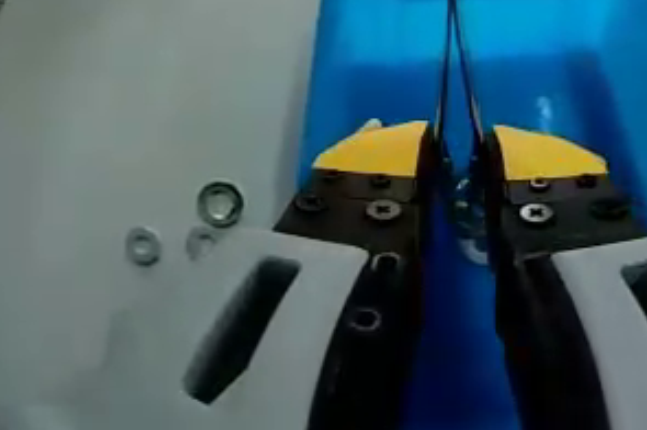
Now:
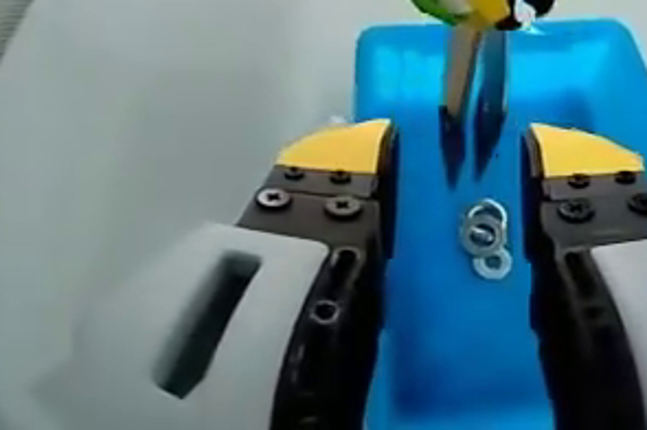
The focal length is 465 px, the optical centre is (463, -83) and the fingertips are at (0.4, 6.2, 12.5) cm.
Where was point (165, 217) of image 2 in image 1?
[143, 190]
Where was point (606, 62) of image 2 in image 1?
[616, 5]
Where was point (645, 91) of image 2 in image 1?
out of view
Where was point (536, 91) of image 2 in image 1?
[539, 39]
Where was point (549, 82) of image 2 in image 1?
[553, 28]
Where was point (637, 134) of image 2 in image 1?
out of view
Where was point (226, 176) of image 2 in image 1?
[208, 143]
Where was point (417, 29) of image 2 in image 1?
out of view
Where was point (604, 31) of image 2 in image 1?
out of view
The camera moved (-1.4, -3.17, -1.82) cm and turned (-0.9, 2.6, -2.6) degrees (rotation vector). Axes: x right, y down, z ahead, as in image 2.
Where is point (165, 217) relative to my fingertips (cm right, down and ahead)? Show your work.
In image 1: (143, 190)
Lens distortion: too large to triangulate
Depth by eye ~ 14.0 cm
Right of the camera ~ -13.0 cm
Down from the camera ~ 13.1 cm
From the fingertips = (right, down, depth) - fingertips = (-13.0, 13.1, 14.0) - (0.4, 6.2, 12.5) = (-13.4, 6.9, 1.5) cm
Between the fingers? no
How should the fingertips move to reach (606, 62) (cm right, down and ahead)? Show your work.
In image 1: (616, 5)
Lens distortion: too large to triangulate
Depth by eye ~ 20.6 cm
Right of the camera ~ 6.8 cm
Down from the camera ~ 6.9 cm
From the fingertips = (right, down, depth) - fingertips = (6.8, 6.9, 20.6) - (0.4, 6.2, 12.5) = (6.4, 0.7, 8.1) cm
Between the fingers? no
